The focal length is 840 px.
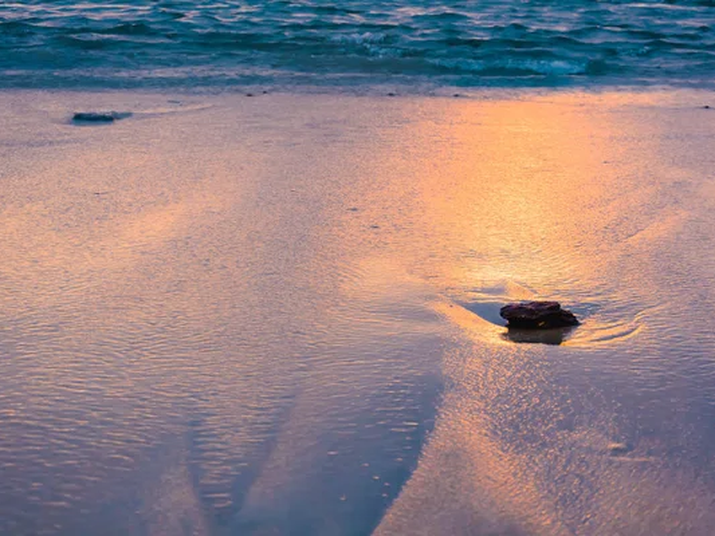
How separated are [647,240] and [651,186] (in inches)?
25.9

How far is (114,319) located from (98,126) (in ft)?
7.63

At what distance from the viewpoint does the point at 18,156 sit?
10.6 ft

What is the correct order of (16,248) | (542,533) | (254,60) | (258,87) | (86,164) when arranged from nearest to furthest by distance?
(542,533)
(16,248)
(86,164)
(258,87)
(254,60)

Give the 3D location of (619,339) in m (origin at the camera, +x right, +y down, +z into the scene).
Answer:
(0.54, 0.15, 1.71)

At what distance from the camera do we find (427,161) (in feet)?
10.9

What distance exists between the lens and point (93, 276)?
6.55ft

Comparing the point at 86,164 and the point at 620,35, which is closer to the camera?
the point at 86,164

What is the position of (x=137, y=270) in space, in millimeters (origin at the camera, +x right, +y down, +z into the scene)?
(-537, 5, 2046)

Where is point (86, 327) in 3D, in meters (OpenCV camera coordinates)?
(-0.56, 0.12, 1.72)

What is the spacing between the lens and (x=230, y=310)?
6.02 ft

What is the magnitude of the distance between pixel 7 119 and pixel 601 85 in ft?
12.8

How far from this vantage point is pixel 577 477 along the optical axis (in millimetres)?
1247

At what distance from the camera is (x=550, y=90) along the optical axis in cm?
557

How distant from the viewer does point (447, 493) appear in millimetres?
1214

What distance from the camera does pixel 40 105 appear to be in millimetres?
4547

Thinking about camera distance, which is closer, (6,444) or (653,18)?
(6,444)

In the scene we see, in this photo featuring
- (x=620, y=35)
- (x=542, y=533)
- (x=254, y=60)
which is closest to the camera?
(x=542, y=533)

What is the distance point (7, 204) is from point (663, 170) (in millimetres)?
2314

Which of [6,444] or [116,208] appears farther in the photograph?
[116,208]

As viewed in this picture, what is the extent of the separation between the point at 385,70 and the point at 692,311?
4.77 meters

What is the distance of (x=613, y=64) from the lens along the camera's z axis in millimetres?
6568

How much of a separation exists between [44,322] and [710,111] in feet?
13.3
